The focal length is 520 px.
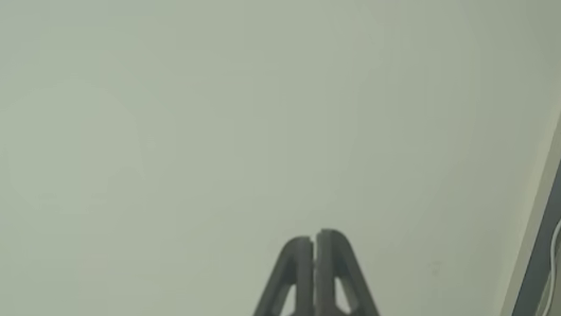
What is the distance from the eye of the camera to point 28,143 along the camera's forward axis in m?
0.736

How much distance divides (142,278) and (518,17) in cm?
69.0

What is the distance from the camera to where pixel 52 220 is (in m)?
0.786

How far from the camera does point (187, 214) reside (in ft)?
2.630

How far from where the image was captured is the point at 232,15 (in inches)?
27.34

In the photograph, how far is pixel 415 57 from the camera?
73.8 cm

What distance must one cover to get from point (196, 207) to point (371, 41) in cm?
35.3

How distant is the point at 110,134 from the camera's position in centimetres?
74.2

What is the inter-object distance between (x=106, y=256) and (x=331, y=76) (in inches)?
17.39

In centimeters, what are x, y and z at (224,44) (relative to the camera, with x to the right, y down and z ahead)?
(-7.6, -15.0, 70.8)

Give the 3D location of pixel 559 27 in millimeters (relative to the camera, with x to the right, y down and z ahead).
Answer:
(397, -189, 739)

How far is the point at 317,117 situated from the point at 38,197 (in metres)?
0.420

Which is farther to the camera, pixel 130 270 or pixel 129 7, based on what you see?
pixel 130 270

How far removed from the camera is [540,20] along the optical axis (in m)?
0.734

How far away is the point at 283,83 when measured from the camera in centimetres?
73.6

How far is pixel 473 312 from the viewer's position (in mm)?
931

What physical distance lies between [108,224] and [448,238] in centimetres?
54.8

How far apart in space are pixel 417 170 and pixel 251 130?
0.265 metres

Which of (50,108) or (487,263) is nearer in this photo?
(50,108)

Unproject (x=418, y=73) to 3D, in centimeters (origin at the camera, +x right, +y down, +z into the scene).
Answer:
(19.4, -12.1, 74.7)
